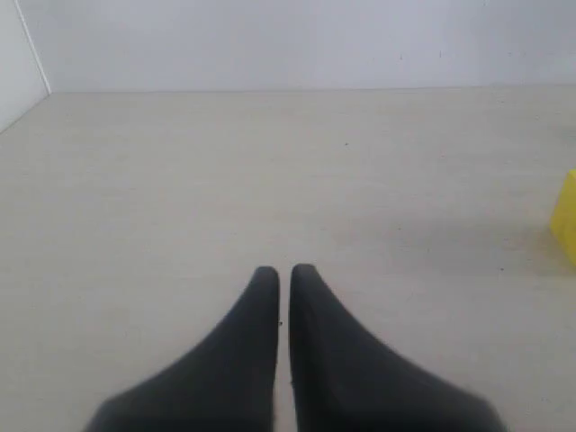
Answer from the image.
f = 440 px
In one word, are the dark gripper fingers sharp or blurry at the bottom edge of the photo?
Blurry

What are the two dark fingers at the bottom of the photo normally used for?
They are used to grip and pick up objects.

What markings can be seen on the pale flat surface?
A few small dark specks

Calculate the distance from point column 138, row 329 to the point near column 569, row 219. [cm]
34.9 centimeters

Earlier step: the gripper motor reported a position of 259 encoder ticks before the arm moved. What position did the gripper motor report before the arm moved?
The gripper motor reported a position of 259 encoder ticks.

